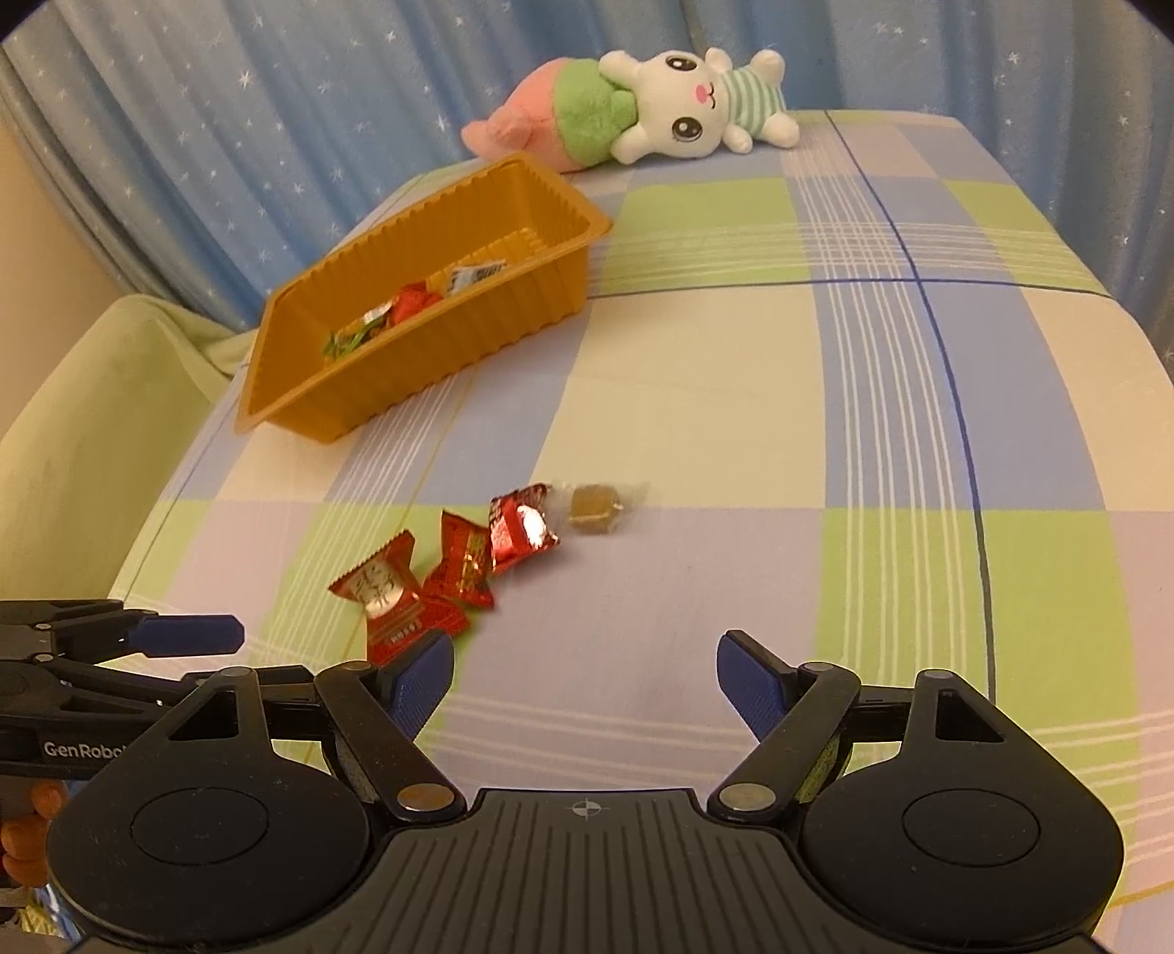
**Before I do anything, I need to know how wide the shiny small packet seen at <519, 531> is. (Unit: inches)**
Close to 1.1 in.

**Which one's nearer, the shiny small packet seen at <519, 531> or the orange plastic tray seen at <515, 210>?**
The shiny small packet is nearer the lens.

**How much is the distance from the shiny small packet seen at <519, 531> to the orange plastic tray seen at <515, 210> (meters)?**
About 0.334 m apart.

